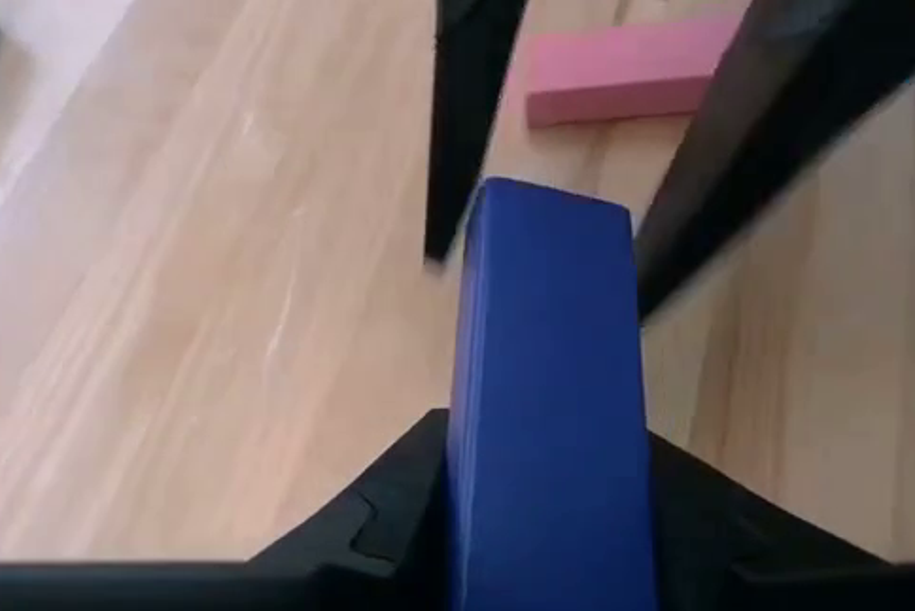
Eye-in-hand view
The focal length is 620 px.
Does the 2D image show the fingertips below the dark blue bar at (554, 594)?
No.

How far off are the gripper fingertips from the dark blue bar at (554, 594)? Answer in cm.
approx 4.2 centimeters

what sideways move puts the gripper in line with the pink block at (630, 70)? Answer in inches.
Something like 1.6 inches to the right.

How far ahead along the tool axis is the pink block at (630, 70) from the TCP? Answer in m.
Estimated 0.103 meters.

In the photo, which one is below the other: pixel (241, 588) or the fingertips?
Pixel (241, 588) appears below the fingertips in the photo.

